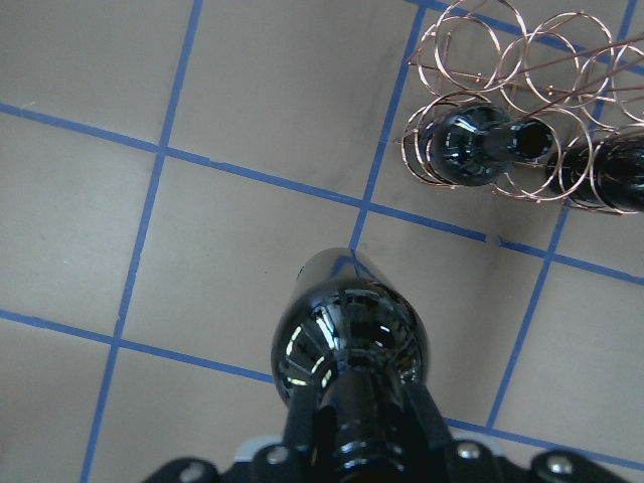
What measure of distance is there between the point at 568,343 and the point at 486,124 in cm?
37.8

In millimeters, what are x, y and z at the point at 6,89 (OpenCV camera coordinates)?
(-367, -171, 527)

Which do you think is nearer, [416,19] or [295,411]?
[295,411]

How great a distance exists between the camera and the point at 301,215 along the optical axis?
564 mm

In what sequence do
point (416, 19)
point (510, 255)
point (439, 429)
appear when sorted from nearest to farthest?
point (439, 429) < point (416, 19) < point (510, 255)

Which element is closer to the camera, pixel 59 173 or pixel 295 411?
pixel 295 411

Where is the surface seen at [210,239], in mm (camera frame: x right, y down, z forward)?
(-142, 2, 563)

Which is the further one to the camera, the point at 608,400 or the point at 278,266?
the point at 608,400

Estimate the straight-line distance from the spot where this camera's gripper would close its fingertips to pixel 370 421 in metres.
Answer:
0.036

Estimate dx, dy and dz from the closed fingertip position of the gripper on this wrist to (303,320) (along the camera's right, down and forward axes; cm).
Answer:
(-2.1, -2.6, 3.5)

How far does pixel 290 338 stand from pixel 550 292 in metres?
0.500

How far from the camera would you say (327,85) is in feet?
1.786

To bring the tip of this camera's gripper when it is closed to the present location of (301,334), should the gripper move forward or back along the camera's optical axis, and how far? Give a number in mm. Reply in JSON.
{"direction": "forward", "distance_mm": 32}

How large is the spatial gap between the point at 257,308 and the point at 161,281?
120 mm

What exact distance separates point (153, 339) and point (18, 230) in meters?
0.204

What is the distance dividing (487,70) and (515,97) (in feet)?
0.152

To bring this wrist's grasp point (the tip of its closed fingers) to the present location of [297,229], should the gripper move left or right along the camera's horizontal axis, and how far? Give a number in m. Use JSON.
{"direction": "left", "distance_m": 0.048}

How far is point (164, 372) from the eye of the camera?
583 mm

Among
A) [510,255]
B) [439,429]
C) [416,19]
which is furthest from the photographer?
[510,255]

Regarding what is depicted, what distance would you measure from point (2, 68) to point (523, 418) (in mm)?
769

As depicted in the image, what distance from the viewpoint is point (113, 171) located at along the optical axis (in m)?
0.546

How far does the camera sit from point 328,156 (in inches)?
21.89

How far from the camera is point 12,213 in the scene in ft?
1.794

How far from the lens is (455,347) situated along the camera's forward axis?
1.962 feet

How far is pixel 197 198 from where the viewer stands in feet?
1.823

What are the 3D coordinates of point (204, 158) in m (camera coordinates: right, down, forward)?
(-0.146, -0.095, 0.549)

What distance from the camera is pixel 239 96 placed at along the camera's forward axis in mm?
541
